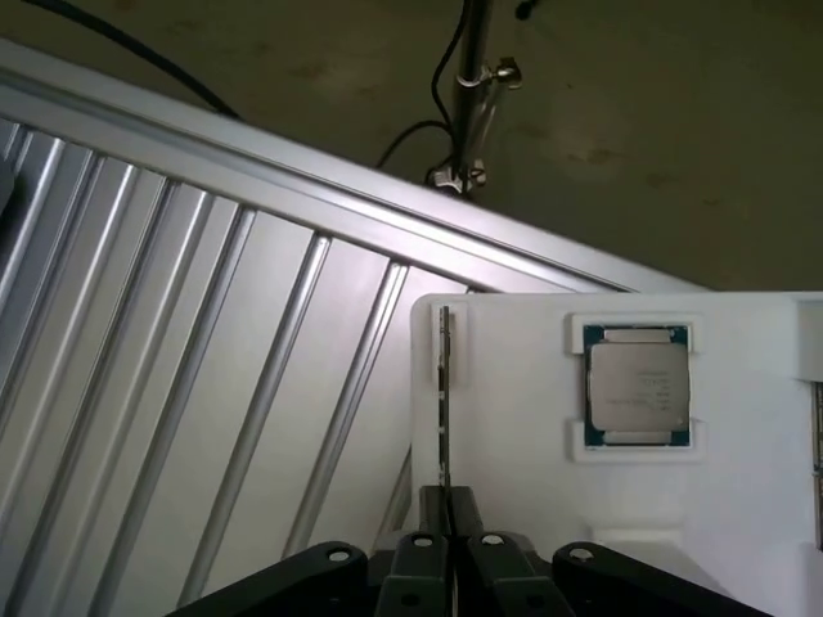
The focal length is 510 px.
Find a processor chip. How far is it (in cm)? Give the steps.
Location: (635, 365)
Opposite edges: (636, 328), (638, 444)
Span in pixels = sqrt((638 - 636)^2 + (444 - 328)^2) = 116 px
True span ≈ 5.0 cm
Distance from the camera = focal length * true span / span in pixels = 510 * 5.0 / 116 = 22.0 cm
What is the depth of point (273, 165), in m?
0.249
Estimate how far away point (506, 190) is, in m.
1.106
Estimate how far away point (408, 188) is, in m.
0.246
